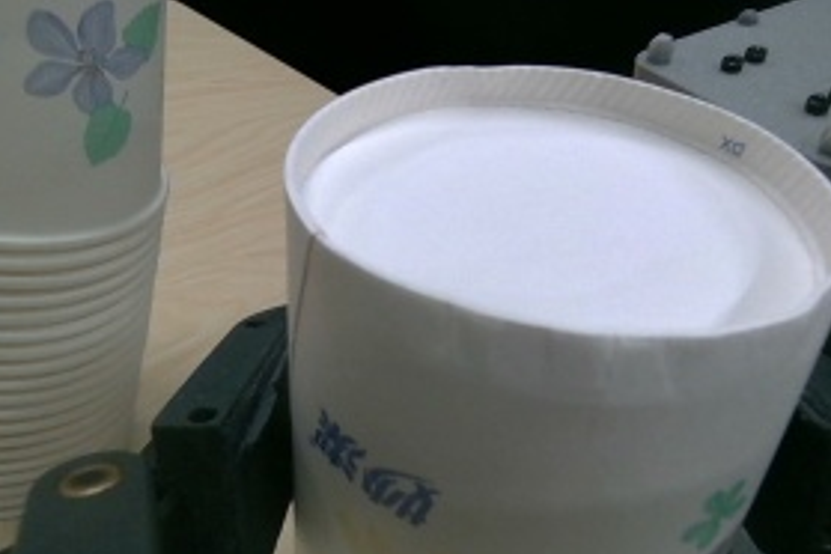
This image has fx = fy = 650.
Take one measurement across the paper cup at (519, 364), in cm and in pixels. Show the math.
Real size ~ 5.0 cm
Edges: (290, 364), (811, 364)
Size in the image = 811 - 290 = 521 px
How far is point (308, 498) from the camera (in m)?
0.073
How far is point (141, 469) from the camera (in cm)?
6.7
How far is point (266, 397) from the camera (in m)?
0.078
